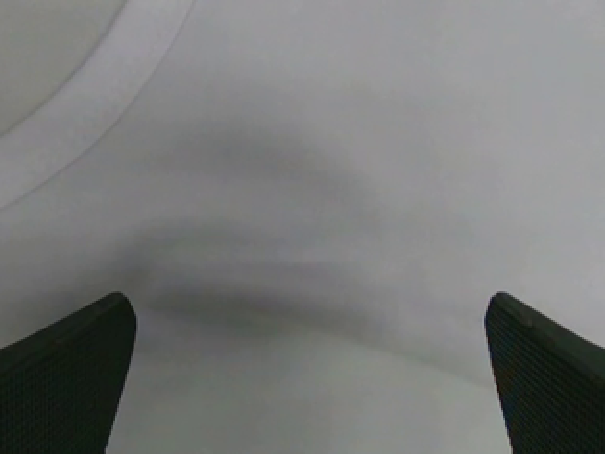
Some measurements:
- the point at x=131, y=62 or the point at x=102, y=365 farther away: point at x=131, y=62
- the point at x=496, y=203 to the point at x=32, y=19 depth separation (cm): 4.4
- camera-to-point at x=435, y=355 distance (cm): 19.5
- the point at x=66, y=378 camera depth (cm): 11.5
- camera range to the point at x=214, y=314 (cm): 17.3
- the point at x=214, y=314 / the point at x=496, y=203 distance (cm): 9.3
